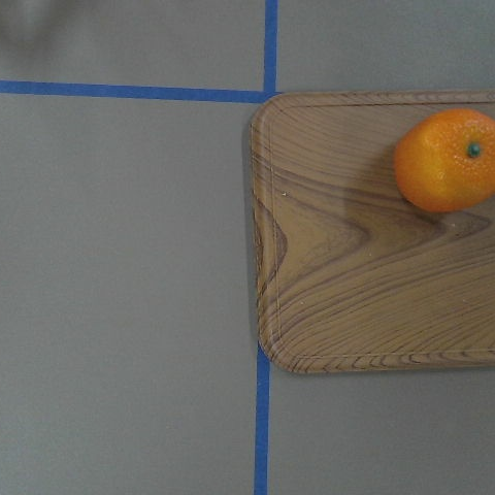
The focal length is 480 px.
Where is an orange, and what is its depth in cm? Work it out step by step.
Location: (451, 159)
Endpoints: (438, 113), (466, 208)
Apparent size = sqrt((466 - 438)**2 + (208 - 113)**2) = 99 px
True size ~ 6.9 cm
Depth = focal length * true size / apparent size = 480 * 6.9 / 99 = 33.5 cm
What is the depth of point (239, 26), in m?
0.387
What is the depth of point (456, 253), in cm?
36.7
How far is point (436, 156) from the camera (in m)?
0.321
